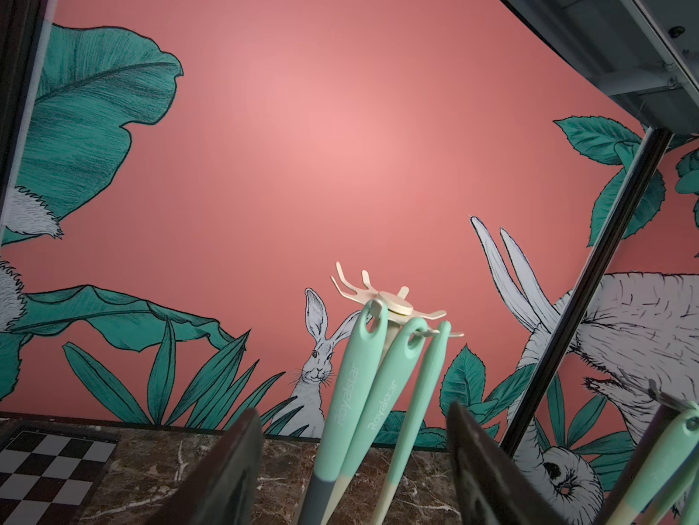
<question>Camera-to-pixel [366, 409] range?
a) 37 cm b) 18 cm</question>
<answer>b)</answer>
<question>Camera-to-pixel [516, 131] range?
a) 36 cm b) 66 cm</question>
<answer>b)</answer>
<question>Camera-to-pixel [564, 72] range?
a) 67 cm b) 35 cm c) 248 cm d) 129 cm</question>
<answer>a)</answer>
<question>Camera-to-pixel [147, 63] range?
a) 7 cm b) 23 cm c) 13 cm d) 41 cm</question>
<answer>d)</answer>
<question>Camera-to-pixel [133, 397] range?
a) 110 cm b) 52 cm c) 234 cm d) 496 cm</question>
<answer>b)</answer>
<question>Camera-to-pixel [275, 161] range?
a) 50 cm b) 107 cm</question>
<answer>a)</answer>
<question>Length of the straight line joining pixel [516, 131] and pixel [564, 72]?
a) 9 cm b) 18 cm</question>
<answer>b)</answer>
